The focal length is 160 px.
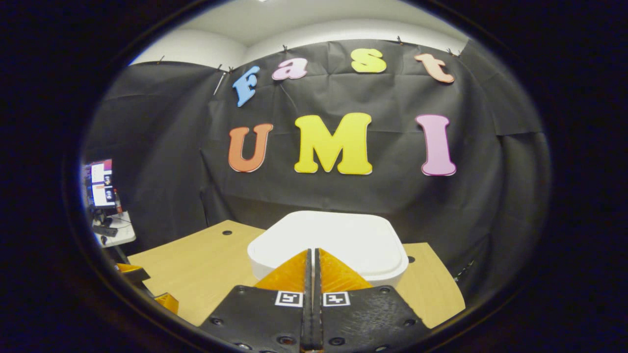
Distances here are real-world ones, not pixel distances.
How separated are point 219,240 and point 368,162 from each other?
788 mm

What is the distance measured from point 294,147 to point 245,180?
35.2 centimetres

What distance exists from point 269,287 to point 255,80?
114.1 cm

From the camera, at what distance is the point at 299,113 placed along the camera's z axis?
69.2cm

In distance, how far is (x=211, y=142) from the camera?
2.757 ft

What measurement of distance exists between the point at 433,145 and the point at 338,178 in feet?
1.47

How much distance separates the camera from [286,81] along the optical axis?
0.71 meters

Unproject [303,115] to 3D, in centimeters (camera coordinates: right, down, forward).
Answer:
(-5.8, -35.9, 68.5)

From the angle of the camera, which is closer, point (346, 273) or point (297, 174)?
point (346, 273)

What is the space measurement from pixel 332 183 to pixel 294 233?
465 mm

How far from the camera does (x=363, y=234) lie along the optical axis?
0.22 m

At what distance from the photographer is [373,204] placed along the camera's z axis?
618 millimetres

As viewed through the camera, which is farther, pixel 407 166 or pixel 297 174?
pixel 297 174

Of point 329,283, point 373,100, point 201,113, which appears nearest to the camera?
point 329,283

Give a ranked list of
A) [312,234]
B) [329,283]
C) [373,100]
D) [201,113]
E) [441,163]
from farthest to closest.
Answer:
[201,113] > [373,100] > [441,163] > [312,234] > [329,283]

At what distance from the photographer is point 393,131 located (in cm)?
56.5

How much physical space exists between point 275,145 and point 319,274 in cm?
73.1

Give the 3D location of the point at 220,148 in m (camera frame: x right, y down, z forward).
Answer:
(-0.604, -0.241, 0.838)

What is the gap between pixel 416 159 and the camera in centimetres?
53.6

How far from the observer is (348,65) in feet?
1.95

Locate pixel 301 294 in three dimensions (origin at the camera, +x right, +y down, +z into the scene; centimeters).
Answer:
(-0.8, 7.2, 6.6)

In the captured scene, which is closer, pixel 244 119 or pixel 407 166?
pixel 407 166

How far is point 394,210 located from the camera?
58.9 cm
